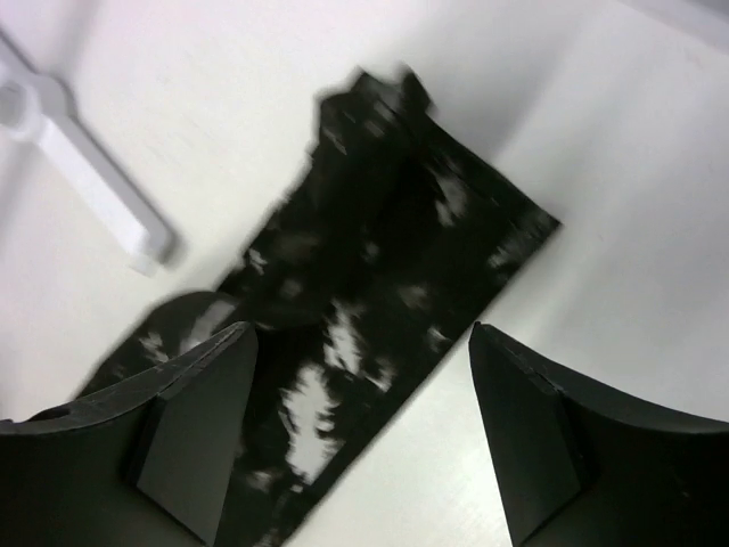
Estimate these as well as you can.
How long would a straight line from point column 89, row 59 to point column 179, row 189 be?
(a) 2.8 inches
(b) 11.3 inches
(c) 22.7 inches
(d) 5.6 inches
d
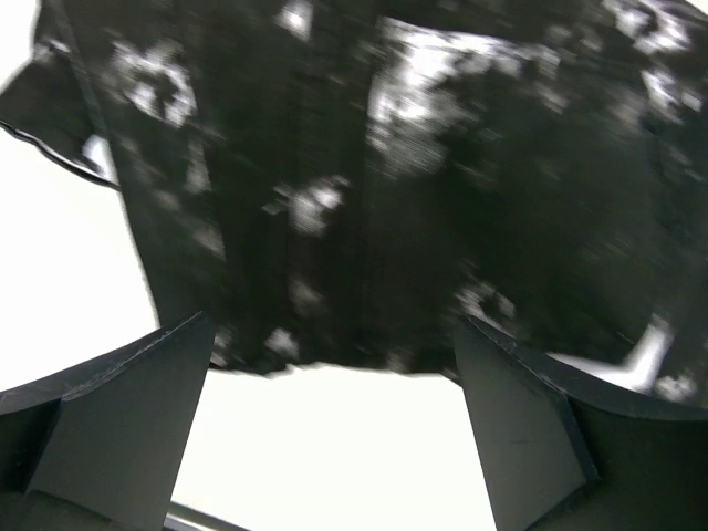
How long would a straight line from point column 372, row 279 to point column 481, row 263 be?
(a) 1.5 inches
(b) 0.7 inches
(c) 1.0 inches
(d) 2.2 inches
d
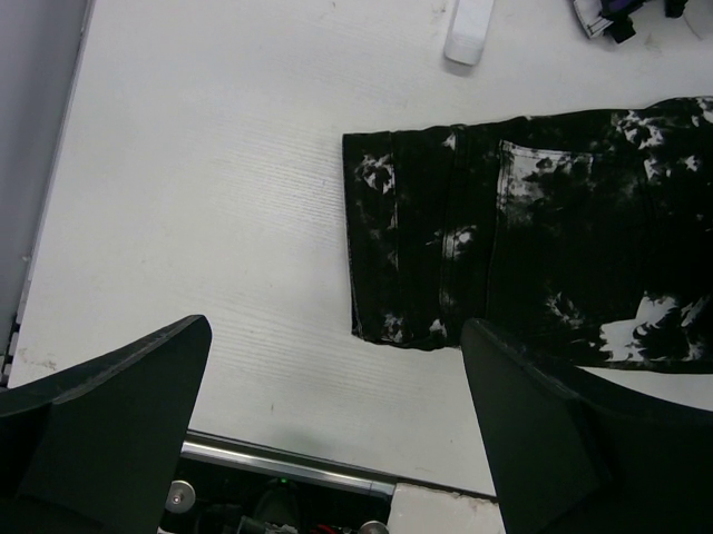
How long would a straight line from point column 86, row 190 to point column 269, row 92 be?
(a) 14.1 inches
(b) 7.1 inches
b
